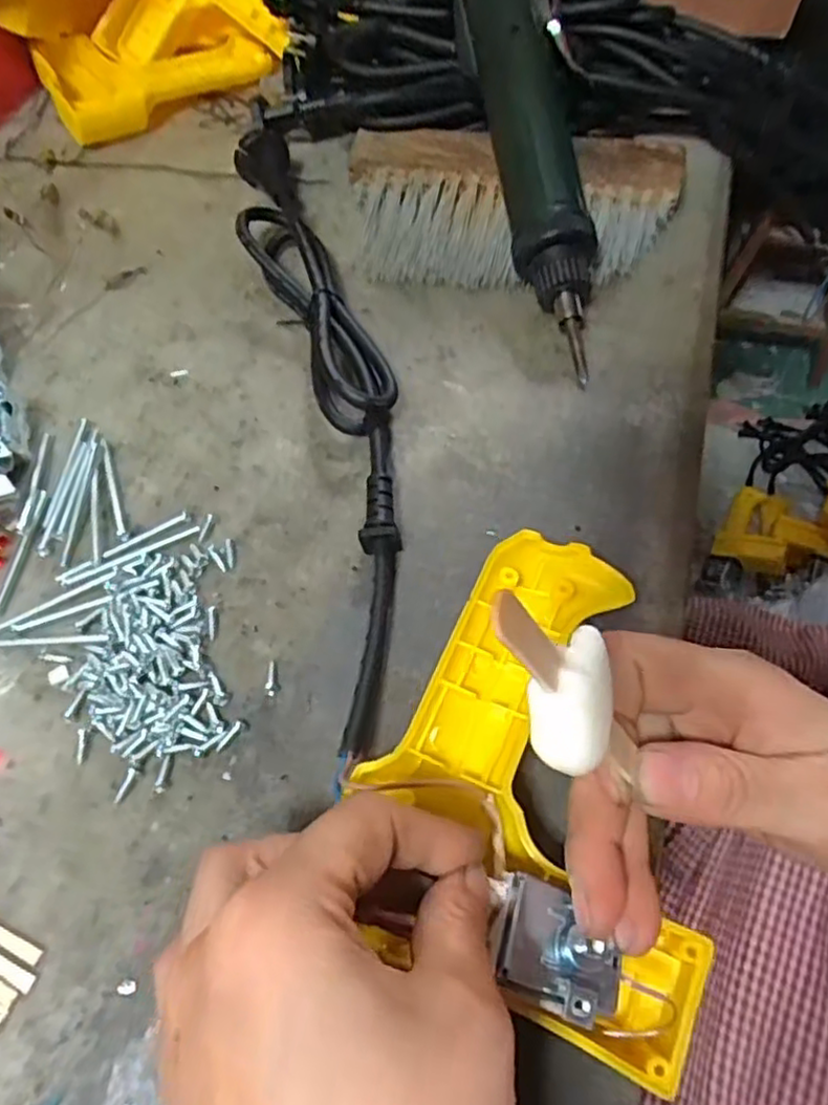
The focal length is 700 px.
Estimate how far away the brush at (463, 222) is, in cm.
40.1
